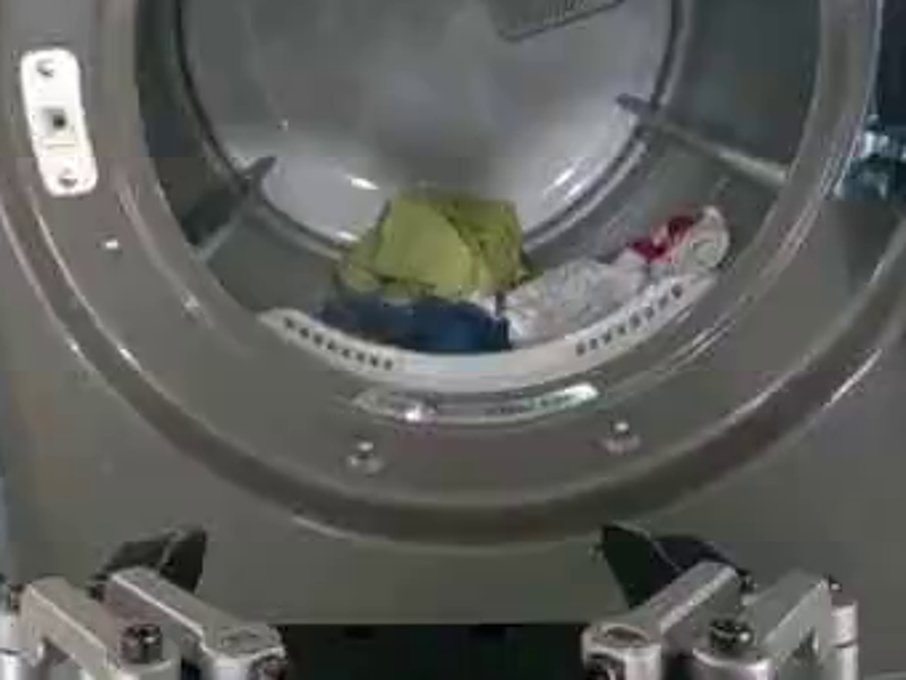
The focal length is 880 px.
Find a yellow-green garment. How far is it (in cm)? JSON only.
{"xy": [443, 244], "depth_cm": 11.4}
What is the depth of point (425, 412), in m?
0.061
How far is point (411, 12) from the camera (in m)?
0.117
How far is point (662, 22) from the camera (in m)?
0.113
